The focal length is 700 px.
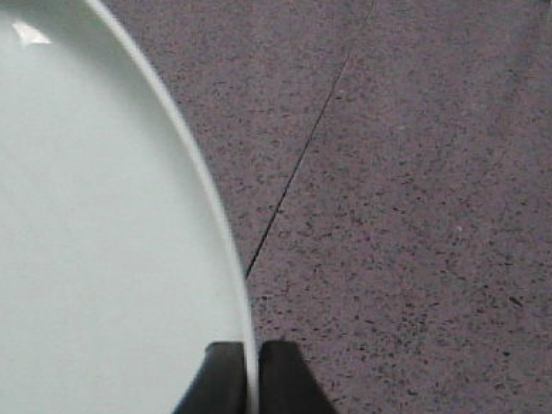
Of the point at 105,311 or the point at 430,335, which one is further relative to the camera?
the point at 430,335

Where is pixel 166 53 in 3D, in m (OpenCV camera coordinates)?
(-0.079, -0.111, 0.504)

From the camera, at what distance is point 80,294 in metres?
0.140

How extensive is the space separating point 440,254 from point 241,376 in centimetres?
27.2

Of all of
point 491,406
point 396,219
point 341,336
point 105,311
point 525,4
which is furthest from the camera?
point 525,4

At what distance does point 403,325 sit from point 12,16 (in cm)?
23.0

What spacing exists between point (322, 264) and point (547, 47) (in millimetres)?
308

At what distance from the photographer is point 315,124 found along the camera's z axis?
1.462 feet

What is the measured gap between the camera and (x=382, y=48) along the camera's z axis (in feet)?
1.734

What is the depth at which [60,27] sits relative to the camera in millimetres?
139

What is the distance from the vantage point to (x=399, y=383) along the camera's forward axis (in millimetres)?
295

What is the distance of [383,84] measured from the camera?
487mm

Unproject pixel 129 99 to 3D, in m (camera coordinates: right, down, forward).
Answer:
(-0.028, -0.021, 0.135)

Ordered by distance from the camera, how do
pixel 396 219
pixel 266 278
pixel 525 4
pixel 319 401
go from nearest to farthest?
1. pixel 319 401
2. pixel 266 278
3. pixel 396 219
4. pixel 525 4

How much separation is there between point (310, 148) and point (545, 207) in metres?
0.137

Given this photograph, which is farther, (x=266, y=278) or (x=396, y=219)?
(x=396, y=219)

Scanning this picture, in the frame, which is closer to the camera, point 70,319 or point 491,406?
point 70,319

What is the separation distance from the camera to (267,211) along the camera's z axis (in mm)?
376

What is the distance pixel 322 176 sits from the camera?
404 mm

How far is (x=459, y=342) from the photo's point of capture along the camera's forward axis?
315 mm

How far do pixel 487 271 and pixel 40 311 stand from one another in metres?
0.259

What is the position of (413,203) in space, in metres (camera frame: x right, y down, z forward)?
(0.076, -0.002, 0.389)
